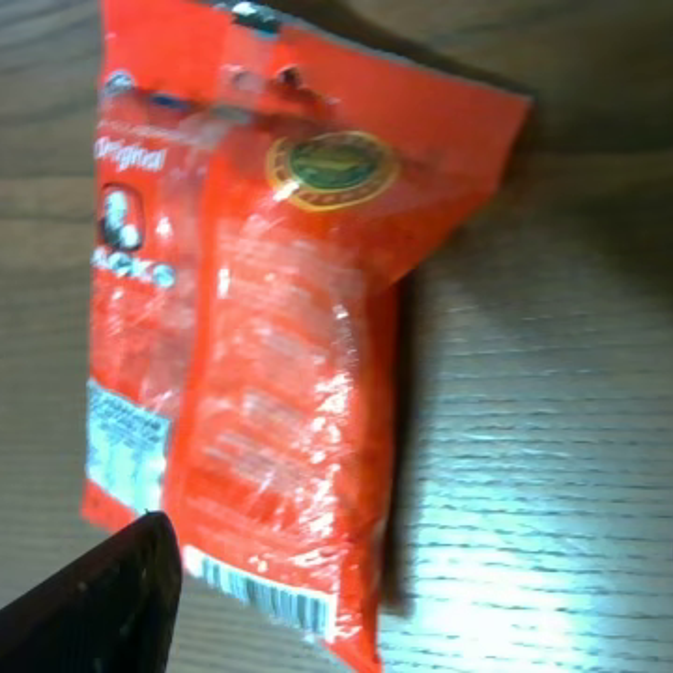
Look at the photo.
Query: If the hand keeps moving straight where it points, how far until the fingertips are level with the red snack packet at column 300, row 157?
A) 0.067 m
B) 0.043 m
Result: A
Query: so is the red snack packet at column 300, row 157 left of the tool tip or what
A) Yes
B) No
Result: A
